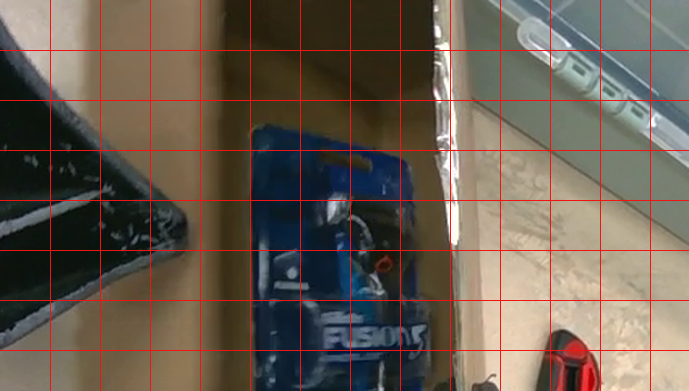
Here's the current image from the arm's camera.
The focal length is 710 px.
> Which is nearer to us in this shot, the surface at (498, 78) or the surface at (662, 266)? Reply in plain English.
Going with the surface at (498, 78).
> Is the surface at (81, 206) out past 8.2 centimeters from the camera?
yes
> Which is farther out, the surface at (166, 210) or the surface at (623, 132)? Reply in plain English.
The surface at (623, 132), it's more distant.
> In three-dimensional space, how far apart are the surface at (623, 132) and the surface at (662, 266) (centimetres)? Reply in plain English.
About 14.3 centimeters apart.
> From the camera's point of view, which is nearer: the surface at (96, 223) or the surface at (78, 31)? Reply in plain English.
It's the surface at (96, 223).
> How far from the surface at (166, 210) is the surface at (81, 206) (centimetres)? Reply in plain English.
roughly 2.7 centimeters
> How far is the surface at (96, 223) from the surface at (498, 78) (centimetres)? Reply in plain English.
About 26.2 centimeters, straight-line.
